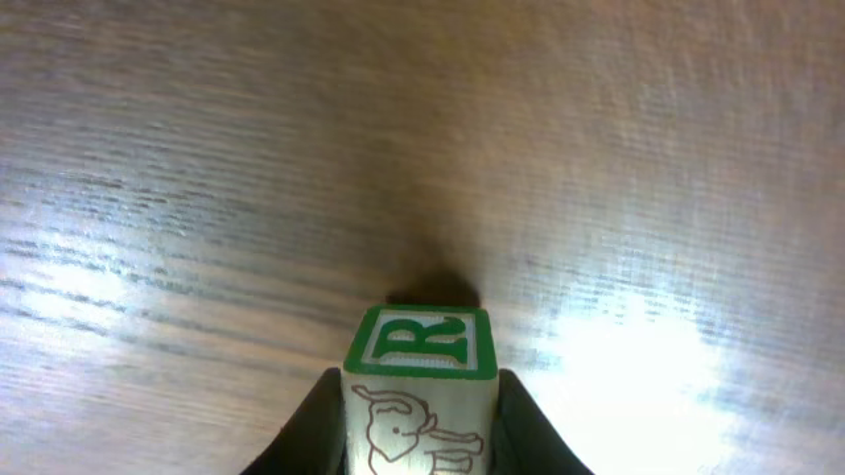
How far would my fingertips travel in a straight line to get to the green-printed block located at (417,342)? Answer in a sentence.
The straight-line distance between the gripper tips and the green-printed block located at (417,342) is 1.4 centimetres.
